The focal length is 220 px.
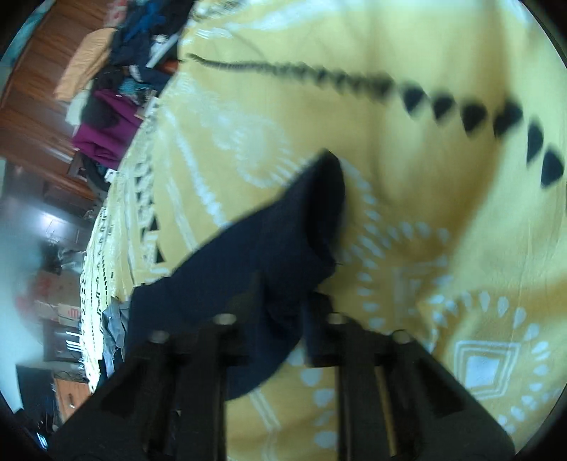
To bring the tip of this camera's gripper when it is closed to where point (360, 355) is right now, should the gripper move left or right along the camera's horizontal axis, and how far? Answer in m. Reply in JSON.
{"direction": "right", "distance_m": 0.026}

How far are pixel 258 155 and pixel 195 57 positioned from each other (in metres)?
0.529

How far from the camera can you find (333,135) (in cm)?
16.5

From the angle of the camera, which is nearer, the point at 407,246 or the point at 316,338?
the point at 316,338

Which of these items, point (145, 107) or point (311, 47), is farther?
point (145, 107)

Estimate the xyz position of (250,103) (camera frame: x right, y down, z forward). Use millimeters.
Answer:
(-39, -167, 262)

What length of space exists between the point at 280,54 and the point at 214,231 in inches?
9.27

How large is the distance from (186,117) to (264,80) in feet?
1.026

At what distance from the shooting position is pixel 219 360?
0.061 meters

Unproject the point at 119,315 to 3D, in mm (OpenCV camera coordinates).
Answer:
(-385, 215, 390)

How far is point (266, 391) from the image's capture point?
0.156 metres

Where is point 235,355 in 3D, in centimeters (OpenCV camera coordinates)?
(-1.6, 4.6, 6.8)

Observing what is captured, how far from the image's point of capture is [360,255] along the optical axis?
14.9cm

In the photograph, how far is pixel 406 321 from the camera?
0.379ft

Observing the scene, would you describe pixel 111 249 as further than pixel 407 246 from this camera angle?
Yes

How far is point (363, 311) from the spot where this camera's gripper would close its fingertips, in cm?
6.3

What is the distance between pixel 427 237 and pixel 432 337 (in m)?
0.066

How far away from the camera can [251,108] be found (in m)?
0.258

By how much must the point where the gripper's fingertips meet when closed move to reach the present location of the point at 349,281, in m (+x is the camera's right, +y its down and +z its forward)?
(0.050, 0.003, 0.021)

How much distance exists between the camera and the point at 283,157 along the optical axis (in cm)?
20.9

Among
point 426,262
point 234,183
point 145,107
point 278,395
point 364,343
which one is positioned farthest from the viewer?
point 145,107

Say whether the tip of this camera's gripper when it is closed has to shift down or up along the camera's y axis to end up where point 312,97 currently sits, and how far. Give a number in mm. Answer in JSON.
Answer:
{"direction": "up", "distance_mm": 157}

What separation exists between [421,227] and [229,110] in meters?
0.314

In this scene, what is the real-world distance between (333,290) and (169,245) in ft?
0.944

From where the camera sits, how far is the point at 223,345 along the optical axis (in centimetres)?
7.0

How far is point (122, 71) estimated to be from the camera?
2.599 feet

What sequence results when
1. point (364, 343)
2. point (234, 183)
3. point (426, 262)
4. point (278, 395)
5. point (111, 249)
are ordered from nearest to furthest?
1. point (364, 343)
2. point (426, 262)
3. point (278, 395)
4. point (234, 183)
5. point (111, 249)
